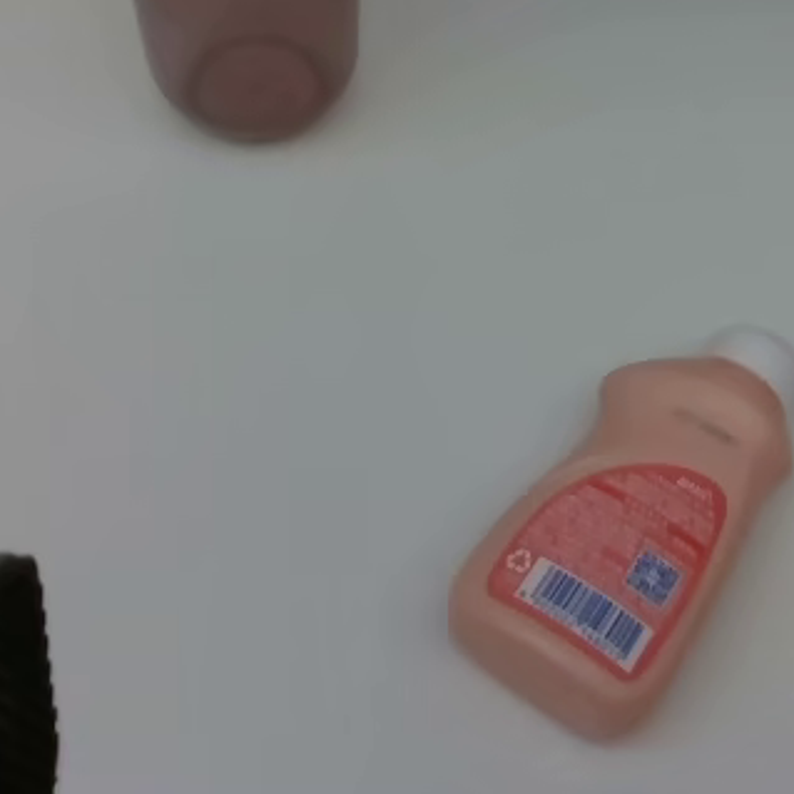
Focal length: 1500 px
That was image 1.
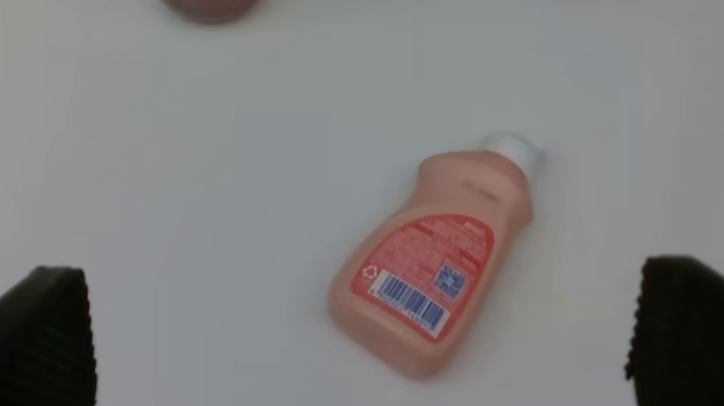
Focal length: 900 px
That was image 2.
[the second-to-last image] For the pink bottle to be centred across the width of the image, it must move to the left.
